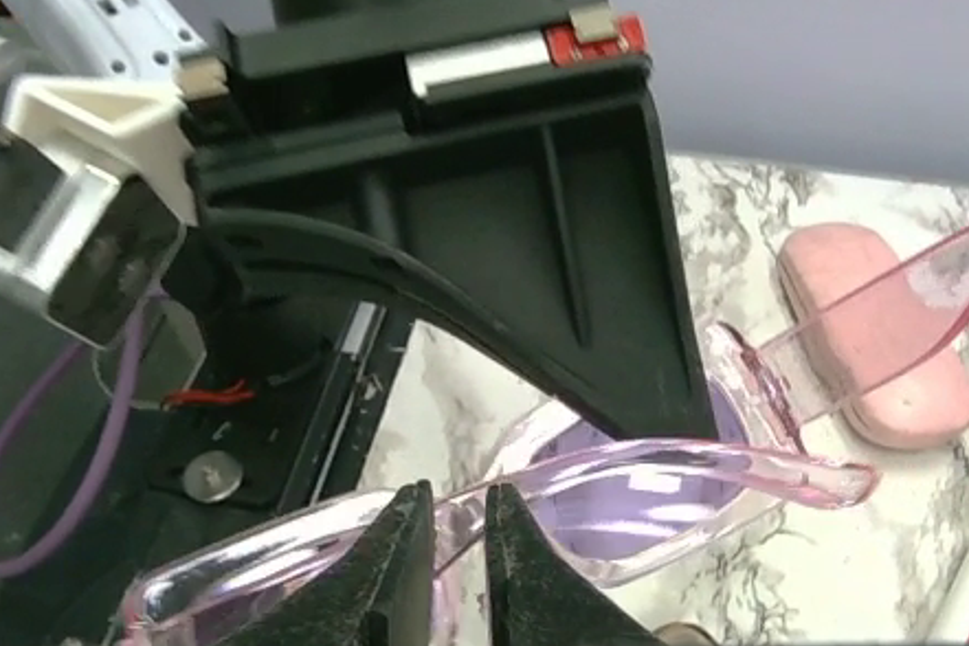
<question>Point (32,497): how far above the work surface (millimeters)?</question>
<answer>Its height is 0 millimetres.</answer>
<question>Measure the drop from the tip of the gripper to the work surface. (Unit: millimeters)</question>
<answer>The tips are 238 millimetres up.</answer>
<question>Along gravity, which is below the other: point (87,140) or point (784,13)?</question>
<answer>It's point (784,13).</answer>
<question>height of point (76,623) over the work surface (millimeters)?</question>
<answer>It's 0 millimetres up.</answer>
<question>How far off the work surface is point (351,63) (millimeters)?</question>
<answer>Its height is 275 millimetres.</answer>
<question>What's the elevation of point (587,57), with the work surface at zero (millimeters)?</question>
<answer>Its height is 274 millimetres.</answer>
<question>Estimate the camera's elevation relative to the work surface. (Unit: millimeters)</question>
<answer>It's 365 millimetres up.</answer>
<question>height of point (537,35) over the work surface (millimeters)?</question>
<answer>Its height is 276 millimetres.</answer>
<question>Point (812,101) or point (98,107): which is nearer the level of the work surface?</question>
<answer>Point (812,101) is lower.</answer>
